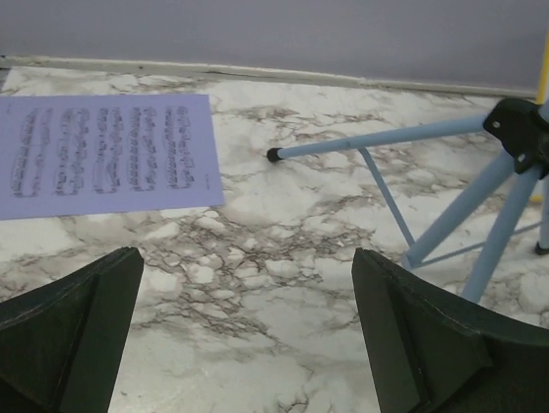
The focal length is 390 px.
Query: Tell me how far it is between the spot at (x=2, y=405) and the printed music sheet seen at (x=98, y=152). [inches]
Result: 19.0
Query: Tell me how far it is between the spot at (x=246, y=167) and the spot at (x=148, y=133). [inches]
Result: 5.8
Query: Tell me how far it is between the spot at (x=505, y=136) and the spot at (x=331, y=123). [inches]
Result: 13.8
Query: Tell me how far it is between the spot at (x=280, y=98) and the spot at (x=90, y=118). [inches]
Result: 11.4
Query: What's the depth of the printed music sheet seen at (x=98, y=152) in this frame? [inches]
Result: 19.8
Query: Estimate the camera's range to the spot at (x=280, y=98). [inches]
Result: 24.5
